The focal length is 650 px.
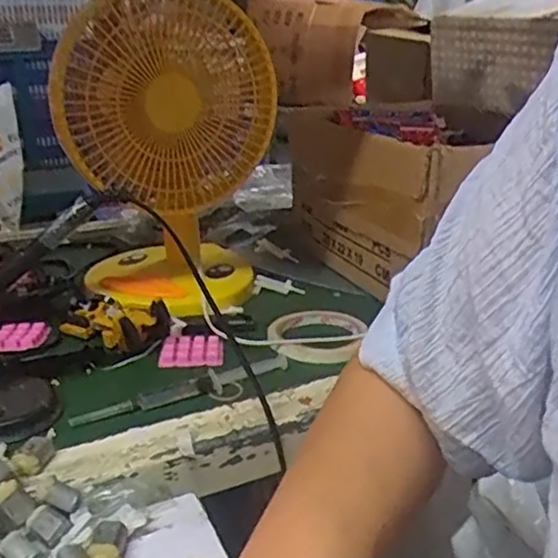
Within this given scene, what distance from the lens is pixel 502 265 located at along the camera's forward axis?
29.0 centimetres

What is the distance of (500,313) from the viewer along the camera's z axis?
293 millimetres

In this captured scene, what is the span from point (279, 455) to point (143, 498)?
117 millimetres

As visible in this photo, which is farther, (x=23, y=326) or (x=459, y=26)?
(x=459, y=26)

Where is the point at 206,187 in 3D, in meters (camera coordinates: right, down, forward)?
(-0.074, -0.093, 0.668)

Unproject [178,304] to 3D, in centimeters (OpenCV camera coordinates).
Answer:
(-10.7, 2.8, 69.8)

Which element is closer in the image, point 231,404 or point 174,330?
point 231,404

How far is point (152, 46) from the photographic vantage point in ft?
2.031

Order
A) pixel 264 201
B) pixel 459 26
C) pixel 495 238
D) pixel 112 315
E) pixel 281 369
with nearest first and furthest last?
pixel 495 238, pixel 281 369, pixel 112 315, pixel 264 201, pixel 459 26

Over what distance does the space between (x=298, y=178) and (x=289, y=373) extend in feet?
1.149

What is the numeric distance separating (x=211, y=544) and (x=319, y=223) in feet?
1.677

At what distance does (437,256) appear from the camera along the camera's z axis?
13.65 inches

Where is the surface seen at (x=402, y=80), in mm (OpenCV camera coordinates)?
(315, -507, 1696)

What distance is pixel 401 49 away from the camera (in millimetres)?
1725

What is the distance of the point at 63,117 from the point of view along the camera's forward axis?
58.2 centimetres

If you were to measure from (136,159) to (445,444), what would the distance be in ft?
1.355

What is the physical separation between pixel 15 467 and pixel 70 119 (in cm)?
31.2

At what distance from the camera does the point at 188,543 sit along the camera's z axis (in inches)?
15.90

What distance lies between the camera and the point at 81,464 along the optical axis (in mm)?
453

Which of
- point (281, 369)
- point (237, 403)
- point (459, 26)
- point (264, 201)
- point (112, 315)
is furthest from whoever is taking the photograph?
point (459, 26)

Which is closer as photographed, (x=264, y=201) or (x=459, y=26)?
(x=264, y=201)

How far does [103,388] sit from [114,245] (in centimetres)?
42.0

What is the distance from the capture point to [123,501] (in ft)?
1.416
